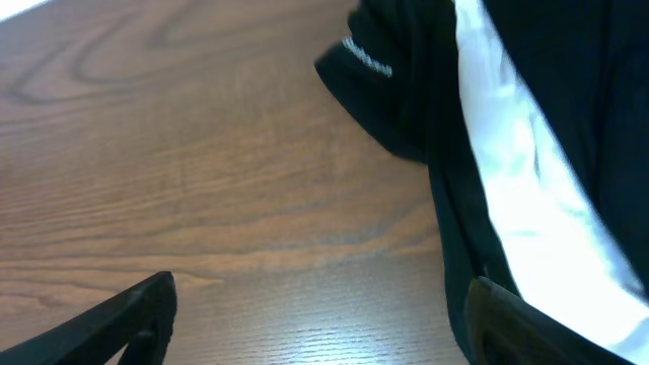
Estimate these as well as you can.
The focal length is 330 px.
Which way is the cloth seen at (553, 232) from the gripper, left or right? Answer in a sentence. Horizontally, the cloth seen at (553, 232) is offset from the gripper to the right.
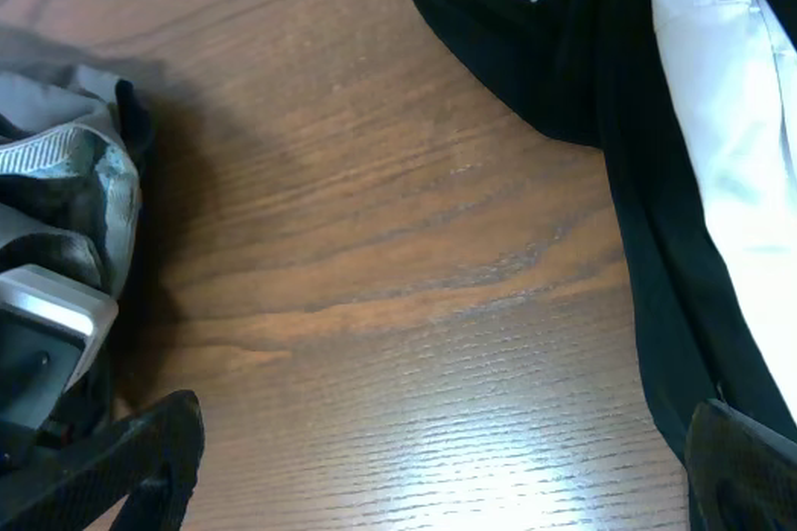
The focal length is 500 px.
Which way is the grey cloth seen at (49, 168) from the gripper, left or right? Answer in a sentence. Horizontally, the grey cloth seen at (49, 168) is offset from the gripper to the left.
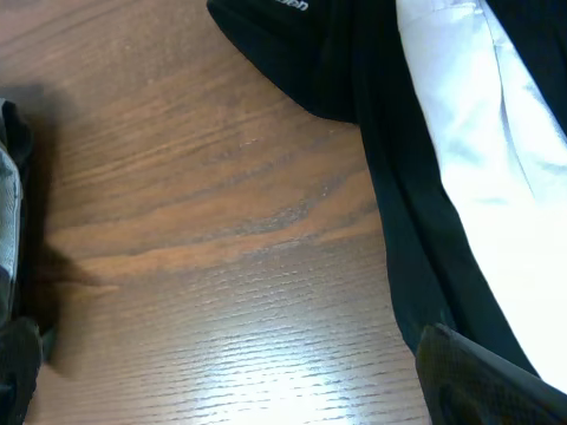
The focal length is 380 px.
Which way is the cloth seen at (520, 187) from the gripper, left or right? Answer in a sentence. Horizontally, the cloth seen at (520, 187) is offset from the gripper to the right.
